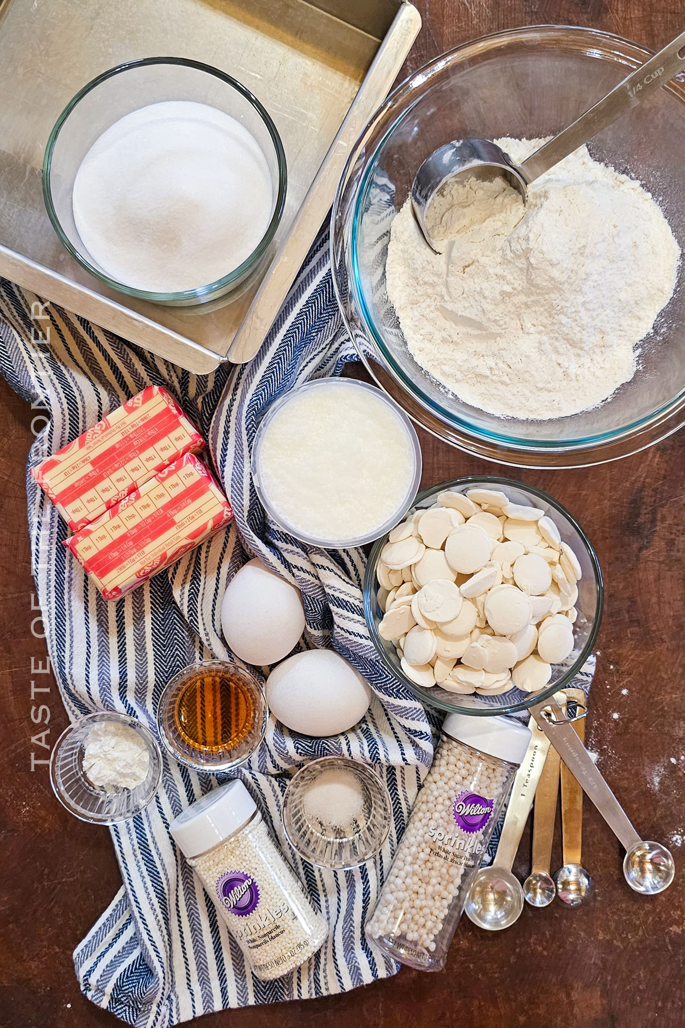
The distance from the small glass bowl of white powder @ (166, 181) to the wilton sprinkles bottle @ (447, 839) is 364 mm.
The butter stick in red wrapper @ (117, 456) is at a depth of 560 mm.
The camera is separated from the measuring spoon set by 597 mm.
